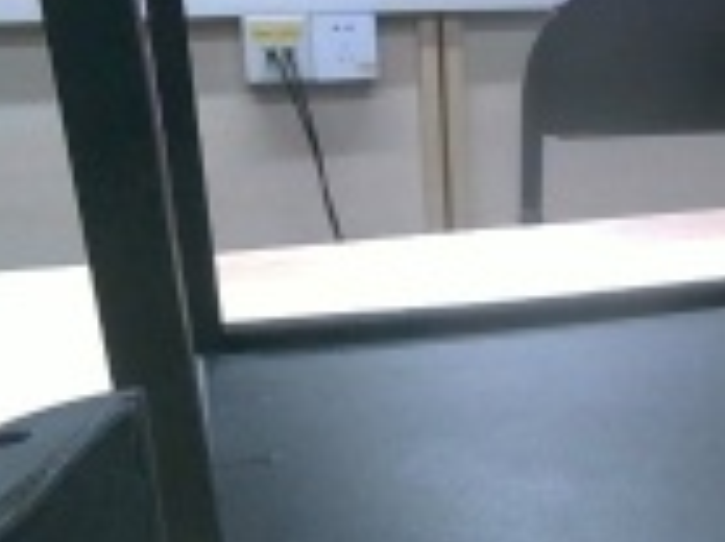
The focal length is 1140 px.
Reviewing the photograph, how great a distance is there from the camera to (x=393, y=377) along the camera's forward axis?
1.087 ft

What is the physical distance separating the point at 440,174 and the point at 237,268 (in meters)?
1.13

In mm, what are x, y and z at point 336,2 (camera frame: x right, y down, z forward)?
(-25, -348, 1547)

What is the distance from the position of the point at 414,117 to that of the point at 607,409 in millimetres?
1326

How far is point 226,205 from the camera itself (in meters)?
1.59

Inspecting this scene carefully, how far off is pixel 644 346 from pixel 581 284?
112 mm

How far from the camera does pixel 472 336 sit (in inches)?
14.33

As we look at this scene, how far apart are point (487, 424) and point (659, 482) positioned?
0.06 meters

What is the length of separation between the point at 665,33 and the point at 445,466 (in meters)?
0.81

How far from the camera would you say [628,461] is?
0.884 ft

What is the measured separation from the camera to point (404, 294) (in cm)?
45.5

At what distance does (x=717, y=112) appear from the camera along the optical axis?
1.06 meters

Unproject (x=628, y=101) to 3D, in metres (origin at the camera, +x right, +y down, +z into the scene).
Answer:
(0.249, -0.159, 1.050)

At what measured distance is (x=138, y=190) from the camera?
5.59 inches

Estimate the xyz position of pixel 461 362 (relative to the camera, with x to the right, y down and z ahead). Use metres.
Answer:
(0.030, 0.027, 0.340)

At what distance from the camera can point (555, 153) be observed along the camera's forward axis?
61.89 inches

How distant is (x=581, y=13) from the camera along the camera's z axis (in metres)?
0.99
